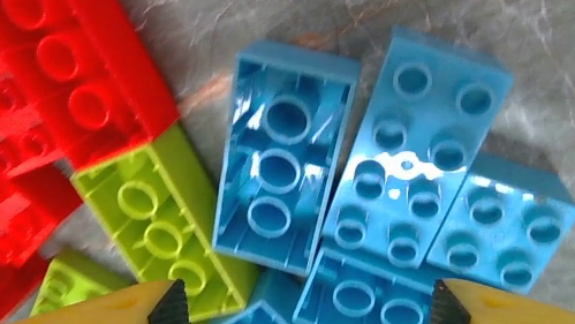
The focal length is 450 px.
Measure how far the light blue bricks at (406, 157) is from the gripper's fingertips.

4.6 cm

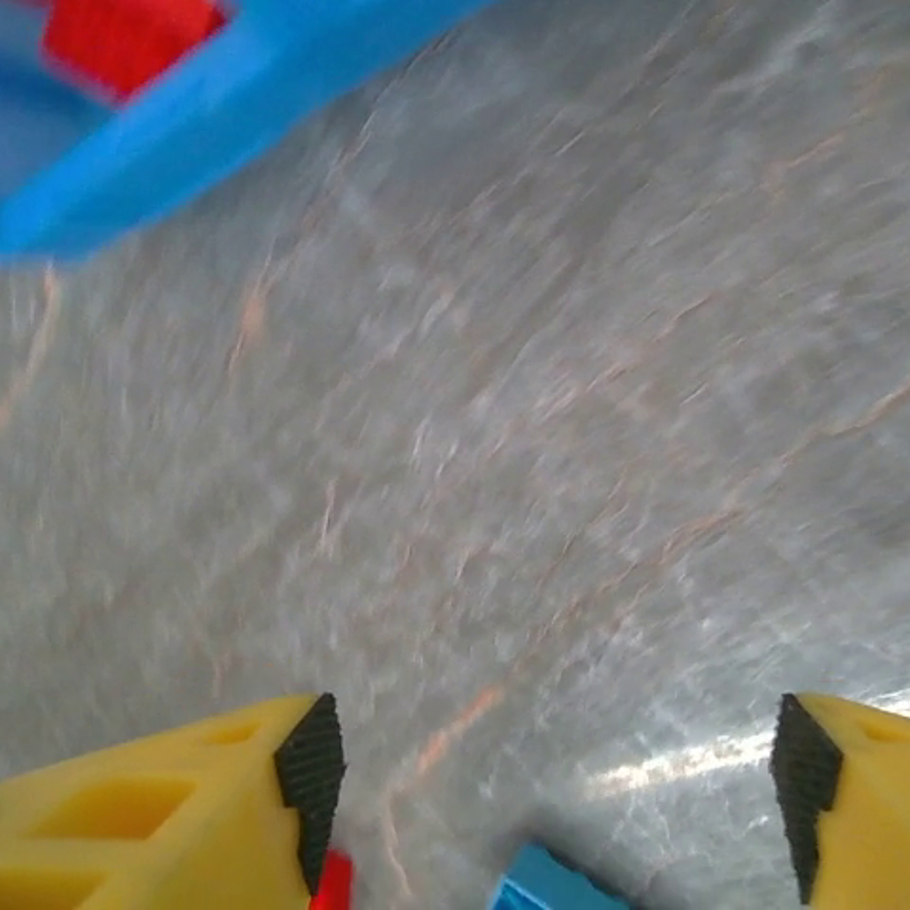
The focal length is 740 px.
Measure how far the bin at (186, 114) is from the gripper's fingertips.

20.5 cm

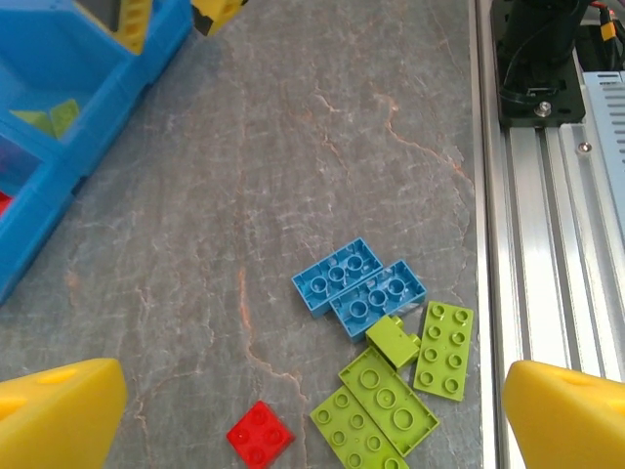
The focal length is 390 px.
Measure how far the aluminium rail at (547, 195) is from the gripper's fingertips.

30.8 cm

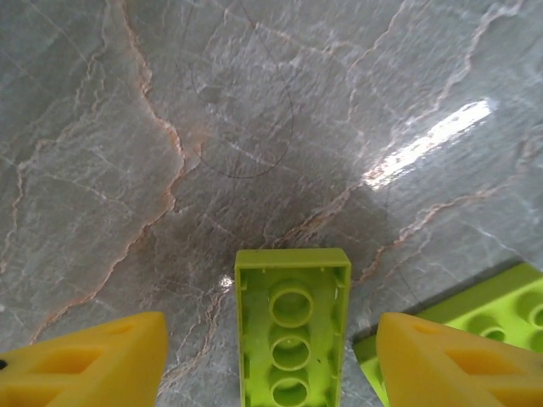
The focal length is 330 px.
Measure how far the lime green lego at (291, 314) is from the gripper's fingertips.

0.8 cm

